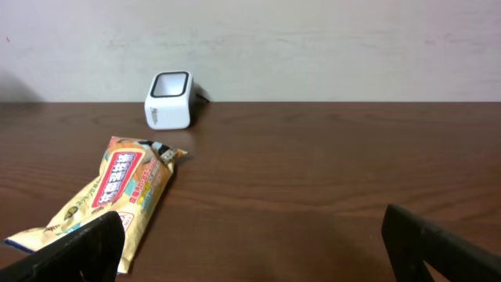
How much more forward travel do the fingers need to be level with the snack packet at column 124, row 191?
176 mm

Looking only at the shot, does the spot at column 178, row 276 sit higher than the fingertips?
No

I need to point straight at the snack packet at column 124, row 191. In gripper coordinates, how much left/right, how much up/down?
Left 149 mm; down 110 mm

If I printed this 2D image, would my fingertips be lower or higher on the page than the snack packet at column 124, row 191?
Lower

